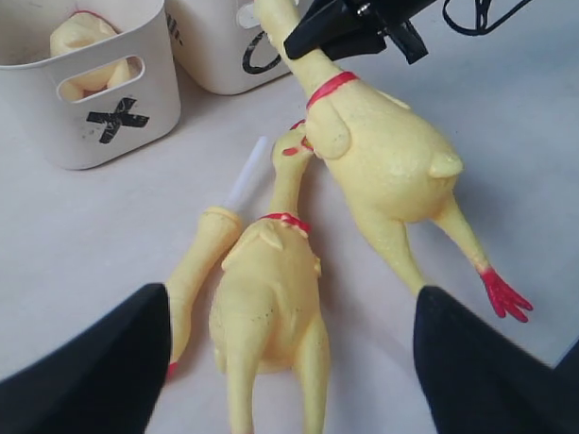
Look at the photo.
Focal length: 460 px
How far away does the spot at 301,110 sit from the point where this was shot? ~0.558 m.
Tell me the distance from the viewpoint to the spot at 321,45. ~0.351 m.
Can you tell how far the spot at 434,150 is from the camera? ~0.285 m.
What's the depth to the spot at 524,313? ~0.403 m.
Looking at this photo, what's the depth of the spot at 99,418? ~0.082 m.
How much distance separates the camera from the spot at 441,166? ~0.279 m.
